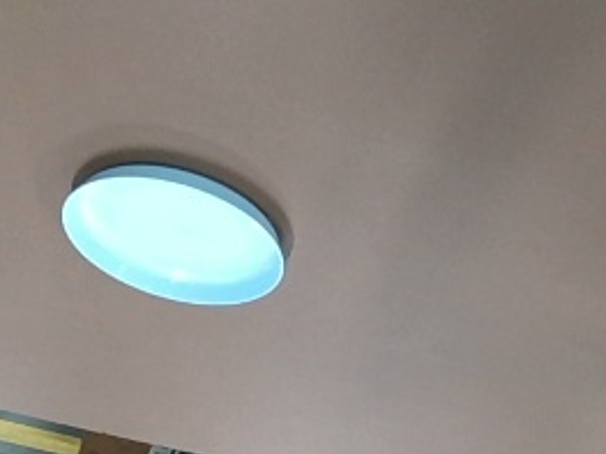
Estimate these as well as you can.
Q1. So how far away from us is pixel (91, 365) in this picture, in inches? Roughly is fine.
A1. around 41 inches

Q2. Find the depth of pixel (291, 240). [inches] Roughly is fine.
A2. around 29 inches

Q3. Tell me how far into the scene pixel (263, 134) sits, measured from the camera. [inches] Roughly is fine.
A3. around 25 inches

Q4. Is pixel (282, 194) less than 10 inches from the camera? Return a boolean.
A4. false

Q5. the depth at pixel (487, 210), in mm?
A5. around 652 millimetres

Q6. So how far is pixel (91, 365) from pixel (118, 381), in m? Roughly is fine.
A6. around 0.04 metres

